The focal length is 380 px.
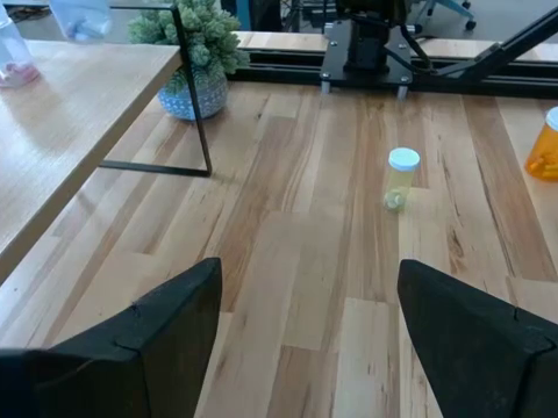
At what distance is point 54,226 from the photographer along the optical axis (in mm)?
382

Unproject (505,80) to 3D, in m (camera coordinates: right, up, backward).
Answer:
(0.305, 0.173, -0.500)

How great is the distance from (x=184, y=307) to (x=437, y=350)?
5.8 cm

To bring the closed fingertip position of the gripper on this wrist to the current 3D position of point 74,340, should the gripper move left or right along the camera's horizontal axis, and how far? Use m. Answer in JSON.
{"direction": "left", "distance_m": 0.044}

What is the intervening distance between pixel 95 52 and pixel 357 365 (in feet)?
1.079

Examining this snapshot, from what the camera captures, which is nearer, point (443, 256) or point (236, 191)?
point (443, 256)

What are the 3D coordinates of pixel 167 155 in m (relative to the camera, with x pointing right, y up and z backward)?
(-0.133, 0.065, -0.455)

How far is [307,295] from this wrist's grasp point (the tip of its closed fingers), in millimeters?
210

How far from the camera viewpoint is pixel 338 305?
304 millimetres

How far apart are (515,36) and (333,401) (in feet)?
1.558

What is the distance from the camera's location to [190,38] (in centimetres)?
42.0

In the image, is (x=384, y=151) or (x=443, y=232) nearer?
(x=443, y=232)

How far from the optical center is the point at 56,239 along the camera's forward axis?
14.54 inches

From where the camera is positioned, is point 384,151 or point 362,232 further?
point 384,151

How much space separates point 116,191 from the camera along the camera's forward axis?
1.360 ft

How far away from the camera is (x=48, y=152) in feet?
0.739

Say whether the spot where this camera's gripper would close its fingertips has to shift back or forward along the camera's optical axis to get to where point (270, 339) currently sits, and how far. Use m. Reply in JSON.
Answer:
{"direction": "forward", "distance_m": 0.178}

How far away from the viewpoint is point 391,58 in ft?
1.764

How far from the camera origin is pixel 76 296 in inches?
12.73

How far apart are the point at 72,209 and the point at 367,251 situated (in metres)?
0.307

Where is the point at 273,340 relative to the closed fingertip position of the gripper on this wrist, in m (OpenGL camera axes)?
(-0.015, -0.081, -0.177)

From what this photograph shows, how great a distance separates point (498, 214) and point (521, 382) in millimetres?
348

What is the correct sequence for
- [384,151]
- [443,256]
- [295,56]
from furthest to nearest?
[295,56], [384,151], [443,256]

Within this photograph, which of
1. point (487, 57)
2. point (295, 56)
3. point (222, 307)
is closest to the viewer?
point (222, 307)

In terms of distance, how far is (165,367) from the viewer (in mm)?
65

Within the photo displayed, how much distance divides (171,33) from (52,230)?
24.3 cm

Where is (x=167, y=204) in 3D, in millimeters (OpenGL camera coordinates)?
(-116, 4, -396)
